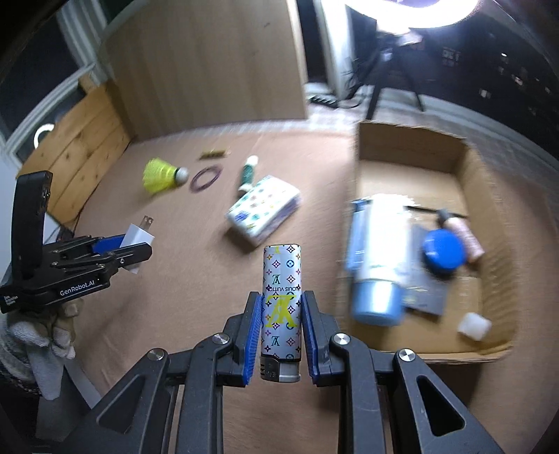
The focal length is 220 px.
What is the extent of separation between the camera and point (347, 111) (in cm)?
36.2

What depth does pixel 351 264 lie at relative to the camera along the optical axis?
0.165 meters

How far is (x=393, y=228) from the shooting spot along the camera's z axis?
0.185m

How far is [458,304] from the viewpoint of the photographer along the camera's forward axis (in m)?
0.153

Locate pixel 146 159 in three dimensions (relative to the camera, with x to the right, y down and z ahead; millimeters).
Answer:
(-349, -214, 452)

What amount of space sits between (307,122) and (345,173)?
0.547ft

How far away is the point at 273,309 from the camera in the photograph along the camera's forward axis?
108 mm

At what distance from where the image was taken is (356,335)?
17.2 cm

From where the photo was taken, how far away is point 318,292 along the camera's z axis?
0.205m

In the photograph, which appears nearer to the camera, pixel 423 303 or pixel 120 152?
pixel 423 303

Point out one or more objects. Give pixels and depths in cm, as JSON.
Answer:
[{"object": "open brown cardboard box", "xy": [412, 147], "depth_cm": 23.1}, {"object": "blue tube", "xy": [376, 258], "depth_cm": 17.0}, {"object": "monogram-printed cylindrical lighter", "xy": [281, 300], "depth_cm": 10.9}]

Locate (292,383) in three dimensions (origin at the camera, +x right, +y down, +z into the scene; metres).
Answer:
(0.011, 0.129, 0.166)

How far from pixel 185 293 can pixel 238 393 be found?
13.1 centimetres

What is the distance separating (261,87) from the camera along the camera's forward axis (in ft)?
1.110

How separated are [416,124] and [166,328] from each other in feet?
1.738

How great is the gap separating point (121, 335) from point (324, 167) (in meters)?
0.380

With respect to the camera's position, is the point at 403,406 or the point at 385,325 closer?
the point at 403,406
